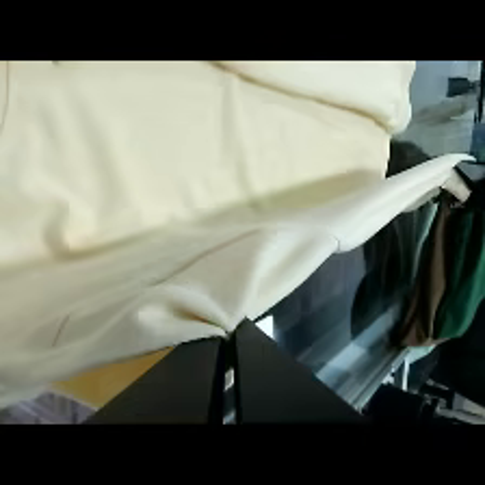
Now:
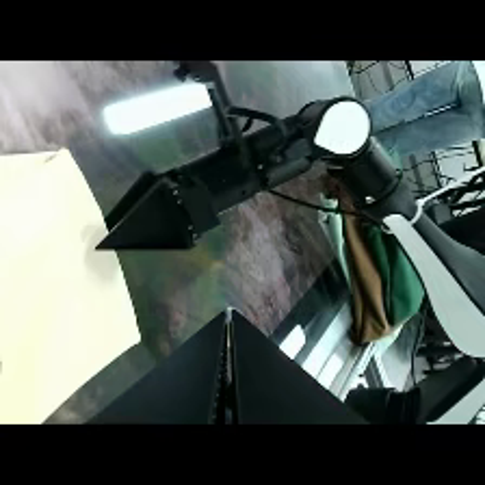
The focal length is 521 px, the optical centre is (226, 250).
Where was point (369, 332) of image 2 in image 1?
[410, 336]
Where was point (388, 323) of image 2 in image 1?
[432, 334]
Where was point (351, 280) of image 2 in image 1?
[416, 278]
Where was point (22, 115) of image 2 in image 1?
out of view
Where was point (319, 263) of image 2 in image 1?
[395, 248]
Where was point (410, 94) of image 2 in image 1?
out of view
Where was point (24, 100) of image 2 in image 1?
out of view
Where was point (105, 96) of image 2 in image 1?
out of view
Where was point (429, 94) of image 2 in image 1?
out of view
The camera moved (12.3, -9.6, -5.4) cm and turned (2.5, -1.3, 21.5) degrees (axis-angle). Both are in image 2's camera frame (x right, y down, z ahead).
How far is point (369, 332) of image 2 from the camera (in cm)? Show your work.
Same point in image 1: (410, 336)
Lens distortion: small
Without the rotation = (410, 336) rotated by (-2.5, 1.3, -21.5) degrees = (447, 283)
Shift in x = 447 - 369 = 78 px
Pixels from centre = 447 - 226 = 221 px
Depth = (focal length * move right - pixels from centre * move ahead) / shift = (521 * 12.3 - 221 * (-5.4)) / 78 = (6408.3 - (-1193.4)) / 78 = 7601.7 / 78 = 97.5 cm
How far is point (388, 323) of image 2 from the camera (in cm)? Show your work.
Same point in image 1: (432, 334)
Lens distortion: small
Without the rotation = (432, 334) rotated by (-2.5, 1.3, -21.5) degrees = (468, 273)
Shift in x = 468 - 388 = 80 px
Pixels from centre = 468 - 226 = 242 px
Depth = (focal length * move right - pixels from centre * move ahead) / shift = (521 * 12.3 - 242 * (-5.4)) / 80 = (6408.3 - (-1306.8)) / 80 = 7715.1 / 80 = 96.4 cm
